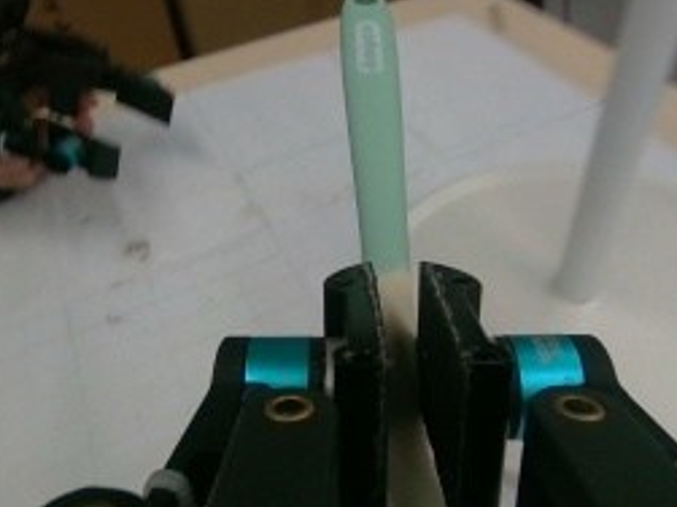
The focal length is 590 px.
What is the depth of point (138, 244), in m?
0.361
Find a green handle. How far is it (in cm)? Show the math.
Pixel: (376, 120)
Edge pixels: (349, 132), (403, 128)
Apparent span = sqrt((403 - 349)^2 + (132 - 128)^2) = 54 px
Physical span: about 1.1 cm
Depth = focal length * physical span / apparent span = 590 * 1.1 / 54 = 12.0 cm
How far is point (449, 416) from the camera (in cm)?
8.2
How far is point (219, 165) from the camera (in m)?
0.410
